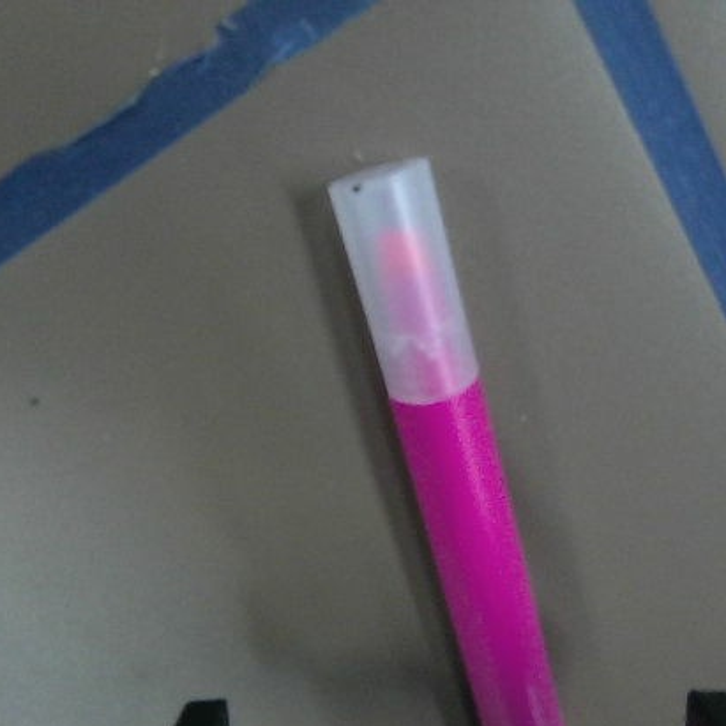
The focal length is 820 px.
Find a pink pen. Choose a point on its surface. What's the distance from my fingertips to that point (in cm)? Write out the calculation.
Where the fingertips would meet: pixel (452, 719), depth ≈ 16.0 cm
Pink pen: pixel (385, 207), depth ≈ 12.2 cm
Ahead = object depth - fingertip depth = 12.2 - 16.0 = -3.8 cm
Right of the fingertips ≈ -1.3 cm
Down from the fingertips ≈ -9.0 cm
Straight-line distance = √(ahead² + right² + down²) = √((-3.8)² + (-1.3)² + (-9.0)²) = 9.9 cm
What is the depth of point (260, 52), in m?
0.121
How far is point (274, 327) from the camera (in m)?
0.136
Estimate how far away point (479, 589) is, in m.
0.144
